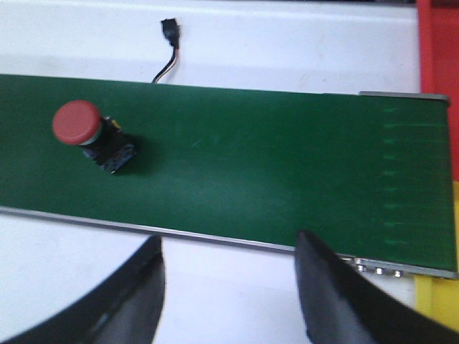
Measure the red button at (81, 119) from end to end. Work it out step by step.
Actual size ≈ 3.8 cm
Opposite edges: (55, 133), (98, 111)
Size in the image = √((98 − 55)² + (133 − 111)²) = 48 px
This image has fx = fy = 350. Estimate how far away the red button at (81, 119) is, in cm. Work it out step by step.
Depth = focal length × actual size ÷ size in the image = 350 × 3.8 ÷ 48 = 27.7 cm
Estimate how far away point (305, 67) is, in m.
0.429
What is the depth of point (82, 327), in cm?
6.6
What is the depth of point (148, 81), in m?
0.454
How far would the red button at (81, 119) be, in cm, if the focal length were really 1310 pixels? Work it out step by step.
Depth = focal length × actual size ÷ size in the image = 1310 × 3.8 ÷ 48 = 103.7 cm
